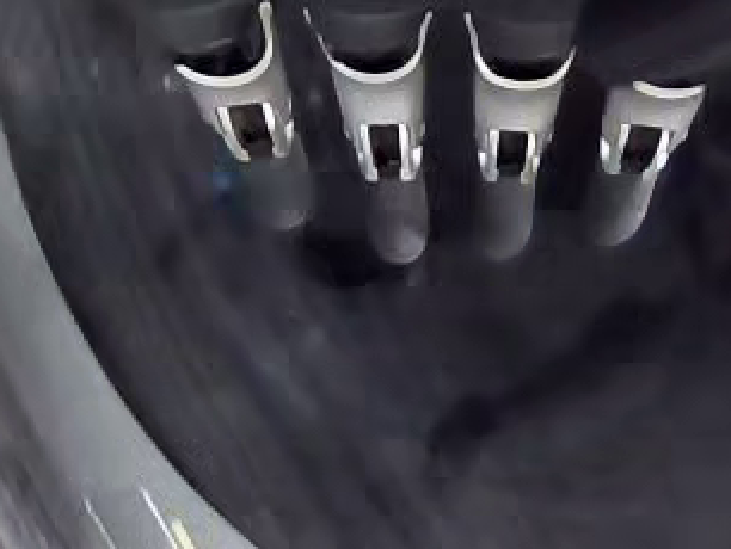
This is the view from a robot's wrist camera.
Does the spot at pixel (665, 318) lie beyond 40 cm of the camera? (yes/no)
no
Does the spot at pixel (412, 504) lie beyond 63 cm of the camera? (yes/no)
no
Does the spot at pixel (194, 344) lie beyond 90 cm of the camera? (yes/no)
no
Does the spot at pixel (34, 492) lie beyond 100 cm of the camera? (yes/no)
no
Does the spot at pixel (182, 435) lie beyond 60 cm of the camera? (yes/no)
no
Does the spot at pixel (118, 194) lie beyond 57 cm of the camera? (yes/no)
no
